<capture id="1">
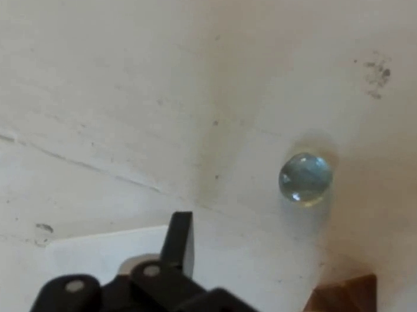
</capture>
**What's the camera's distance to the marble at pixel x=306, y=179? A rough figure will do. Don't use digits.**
One hundred sixty-two millimetres.

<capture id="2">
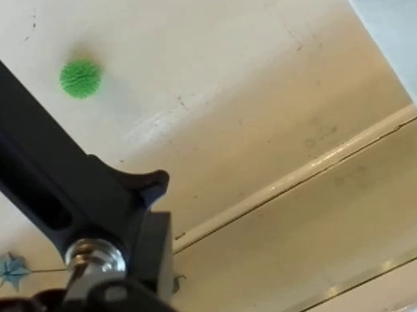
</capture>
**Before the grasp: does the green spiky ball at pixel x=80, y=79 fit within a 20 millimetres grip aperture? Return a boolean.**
False

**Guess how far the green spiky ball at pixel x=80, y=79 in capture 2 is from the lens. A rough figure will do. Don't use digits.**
Six hundred six millimetres.

